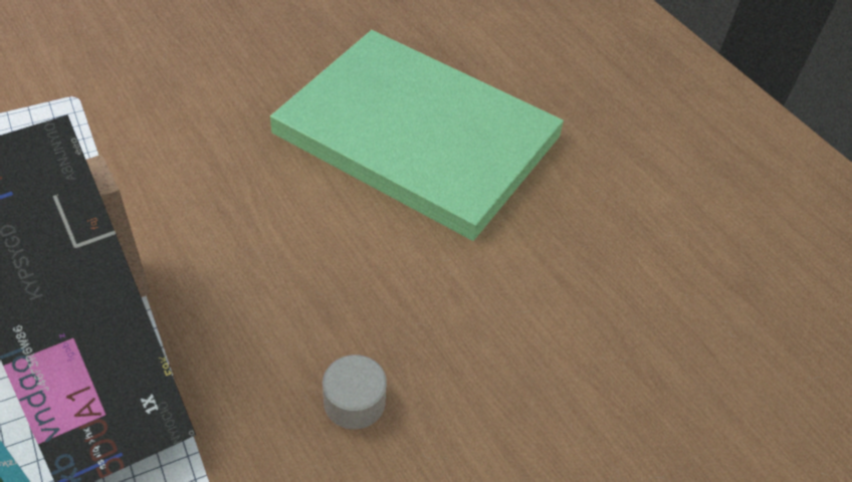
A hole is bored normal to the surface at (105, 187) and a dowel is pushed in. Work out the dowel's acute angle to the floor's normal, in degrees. 0°.
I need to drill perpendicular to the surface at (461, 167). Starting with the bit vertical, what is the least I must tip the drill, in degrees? 0°.
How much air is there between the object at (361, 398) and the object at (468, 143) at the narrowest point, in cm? 14.8 centimeters.
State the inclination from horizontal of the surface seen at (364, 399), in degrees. 0°.
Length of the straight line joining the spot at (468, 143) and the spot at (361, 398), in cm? 25.9 centimeters.
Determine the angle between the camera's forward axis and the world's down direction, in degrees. 39°.
